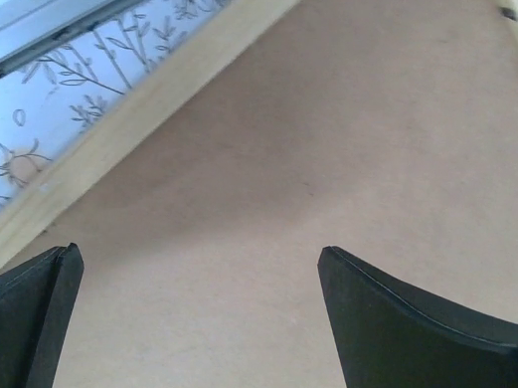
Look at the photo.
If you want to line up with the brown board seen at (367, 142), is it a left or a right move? Right
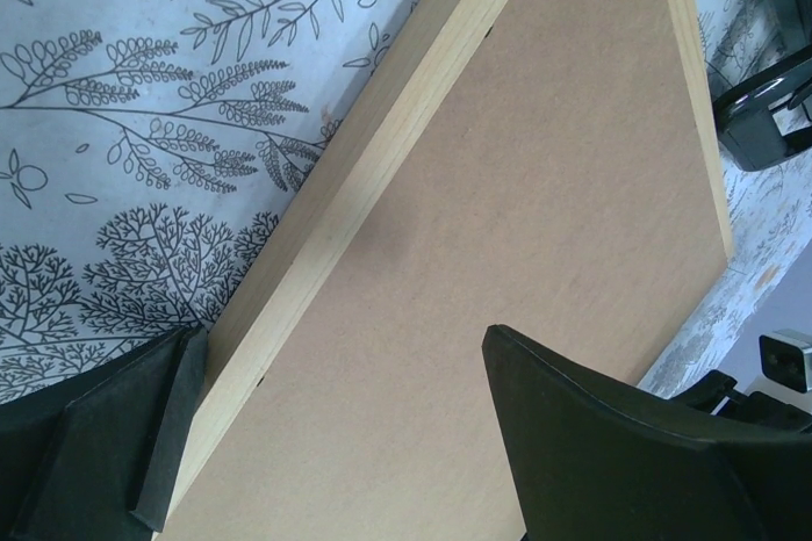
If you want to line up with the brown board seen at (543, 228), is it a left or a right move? Right
